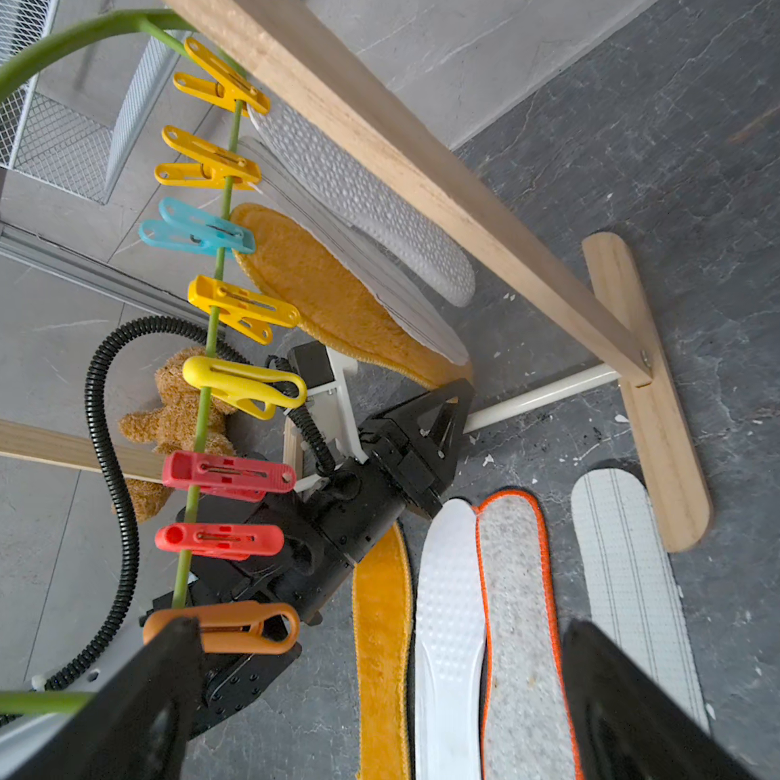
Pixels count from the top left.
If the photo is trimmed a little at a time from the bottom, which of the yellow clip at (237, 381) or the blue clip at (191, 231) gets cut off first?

the yellow clip

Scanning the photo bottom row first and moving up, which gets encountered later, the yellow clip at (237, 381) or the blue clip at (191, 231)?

the blue clip

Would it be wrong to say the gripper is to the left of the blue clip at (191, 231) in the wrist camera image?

yes

